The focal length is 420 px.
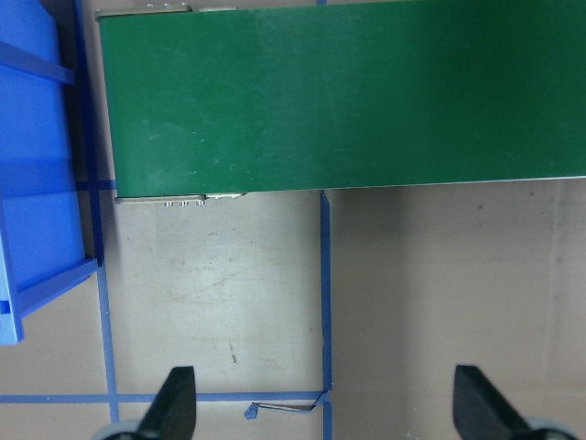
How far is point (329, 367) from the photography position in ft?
1.534

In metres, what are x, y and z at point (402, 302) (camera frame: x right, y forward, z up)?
(0.115, 0.455, -0.086)

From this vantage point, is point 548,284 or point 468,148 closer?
point 468,148

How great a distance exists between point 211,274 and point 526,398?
37.3 cm

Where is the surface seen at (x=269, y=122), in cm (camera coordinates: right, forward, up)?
(-2.2, 36.3, 8.5)

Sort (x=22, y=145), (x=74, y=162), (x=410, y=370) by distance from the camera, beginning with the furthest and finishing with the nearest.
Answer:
(x=410, y=370) > (x=74, y=162) > (x=22, y=145)

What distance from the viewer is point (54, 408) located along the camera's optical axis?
0.479m

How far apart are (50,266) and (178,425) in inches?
12.64

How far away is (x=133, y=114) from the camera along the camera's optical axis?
364 mm

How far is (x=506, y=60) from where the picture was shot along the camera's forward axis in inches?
13.95

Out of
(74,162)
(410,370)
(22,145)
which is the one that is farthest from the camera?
(410,370)

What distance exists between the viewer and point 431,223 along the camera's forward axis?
1.451 feet

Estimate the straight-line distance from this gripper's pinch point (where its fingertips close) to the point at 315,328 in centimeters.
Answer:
30.7

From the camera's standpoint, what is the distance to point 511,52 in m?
0.353

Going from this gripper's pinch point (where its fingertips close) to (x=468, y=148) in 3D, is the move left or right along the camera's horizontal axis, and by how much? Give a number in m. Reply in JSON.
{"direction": "right", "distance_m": 0.135}

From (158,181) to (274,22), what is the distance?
0.166m

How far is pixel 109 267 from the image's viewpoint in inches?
17.87

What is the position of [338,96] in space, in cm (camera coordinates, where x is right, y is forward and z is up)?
(3.6, 36.0, 10.6)

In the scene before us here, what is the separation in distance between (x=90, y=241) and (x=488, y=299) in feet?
1.404

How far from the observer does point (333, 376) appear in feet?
1.539

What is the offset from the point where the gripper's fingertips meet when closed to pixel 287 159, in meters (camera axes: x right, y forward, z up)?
(-0.020, 0.206, 0.111)

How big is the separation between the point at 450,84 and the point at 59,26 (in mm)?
377

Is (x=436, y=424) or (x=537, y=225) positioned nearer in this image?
(x=537, y=225)

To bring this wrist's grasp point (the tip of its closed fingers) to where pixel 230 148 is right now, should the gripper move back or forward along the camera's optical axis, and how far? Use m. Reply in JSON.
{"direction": "forward", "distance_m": 0.206}

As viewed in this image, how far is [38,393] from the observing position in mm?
477

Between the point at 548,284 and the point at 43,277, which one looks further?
the point at 548,284

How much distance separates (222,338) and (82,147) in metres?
0.248
